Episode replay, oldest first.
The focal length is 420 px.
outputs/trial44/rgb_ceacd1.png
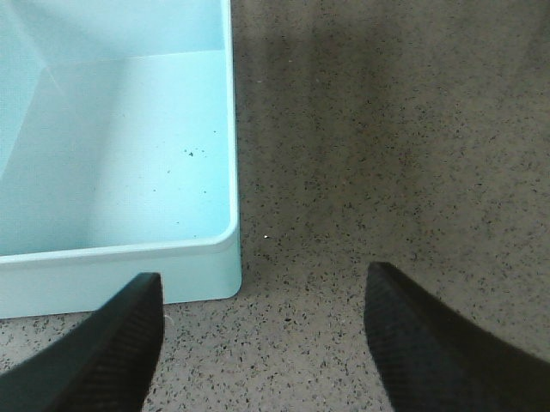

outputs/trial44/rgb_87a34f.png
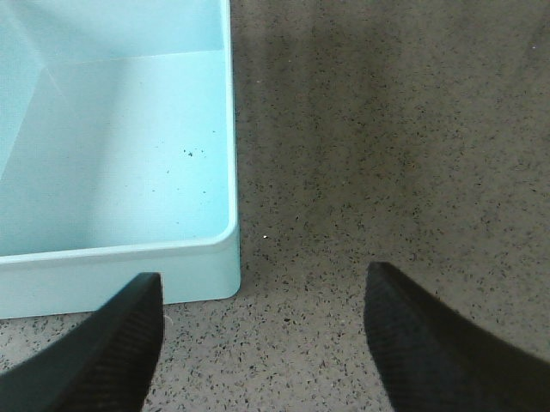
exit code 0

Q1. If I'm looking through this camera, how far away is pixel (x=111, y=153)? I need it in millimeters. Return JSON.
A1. {"estimate_mm": 404}

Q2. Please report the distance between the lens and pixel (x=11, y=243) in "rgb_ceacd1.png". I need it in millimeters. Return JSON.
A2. {"estimate_mm": 349}

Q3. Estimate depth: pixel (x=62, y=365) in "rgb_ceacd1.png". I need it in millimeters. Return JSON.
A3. {"estimate_mm": 70}

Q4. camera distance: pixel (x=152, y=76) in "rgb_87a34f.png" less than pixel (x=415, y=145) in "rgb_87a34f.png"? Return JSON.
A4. {"estimate": false}

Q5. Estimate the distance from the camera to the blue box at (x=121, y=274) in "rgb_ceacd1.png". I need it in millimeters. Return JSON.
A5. {"estimate_mm": 252}

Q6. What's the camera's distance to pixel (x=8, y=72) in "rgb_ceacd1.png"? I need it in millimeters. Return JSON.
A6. {"estimate_mm": 425}

